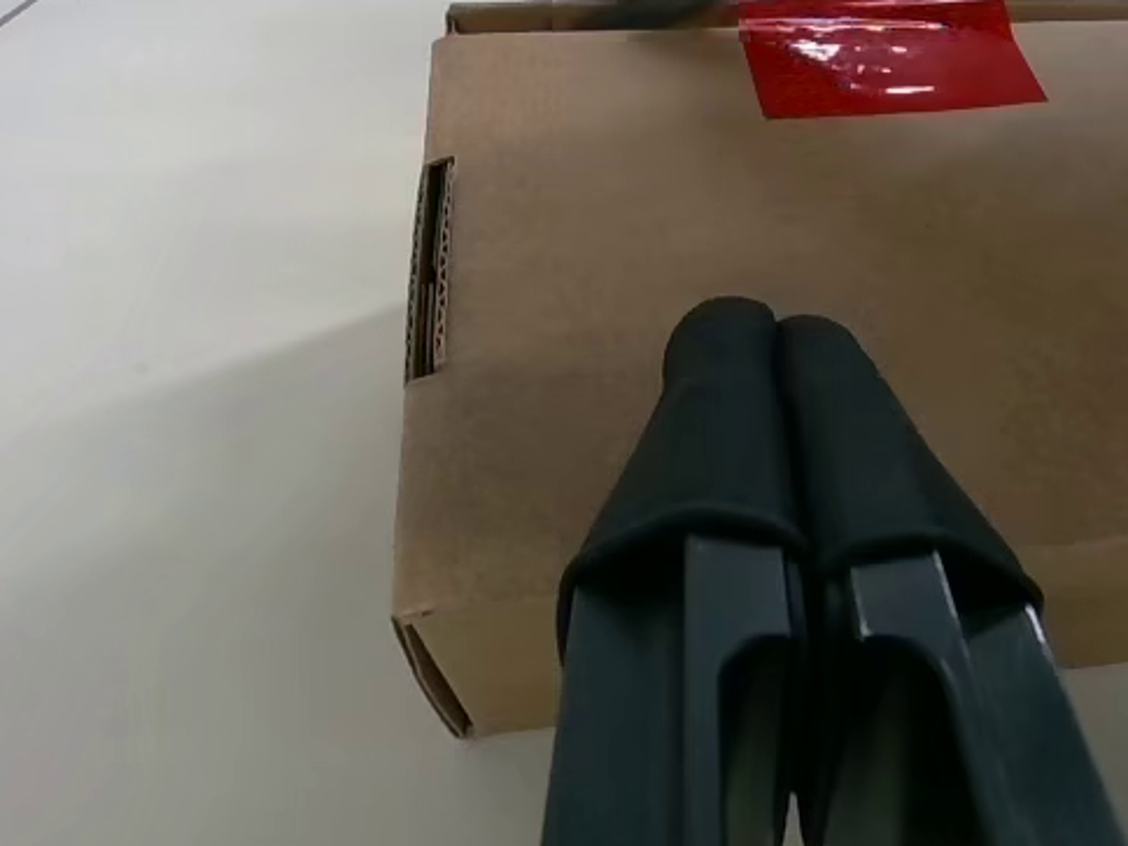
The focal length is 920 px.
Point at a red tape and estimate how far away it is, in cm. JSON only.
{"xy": [889, 59], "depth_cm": 14.4}
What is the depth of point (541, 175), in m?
0.13
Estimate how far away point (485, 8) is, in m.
0.15
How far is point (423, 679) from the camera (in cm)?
10.8
